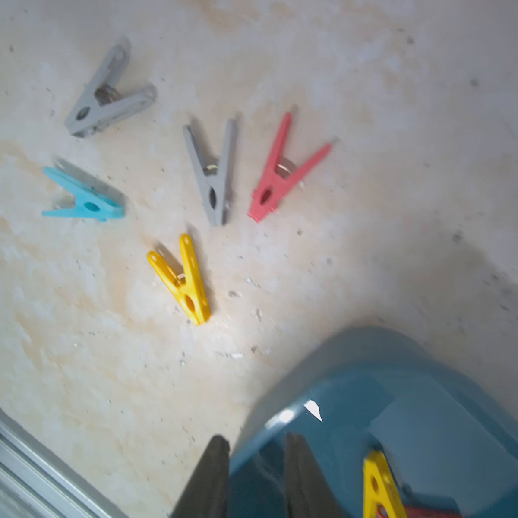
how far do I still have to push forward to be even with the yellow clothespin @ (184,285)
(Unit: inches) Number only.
4.0
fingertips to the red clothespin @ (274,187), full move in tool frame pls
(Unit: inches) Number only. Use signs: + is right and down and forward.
(+0.3, -2.1, +4.2)
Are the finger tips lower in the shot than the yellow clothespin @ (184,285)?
yes
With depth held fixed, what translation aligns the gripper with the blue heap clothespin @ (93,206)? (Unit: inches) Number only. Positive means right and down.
(-4.4, -1.5)
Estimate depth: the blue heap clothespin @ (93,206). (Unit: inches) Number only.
7.6
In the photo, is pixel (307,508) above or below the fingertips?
below
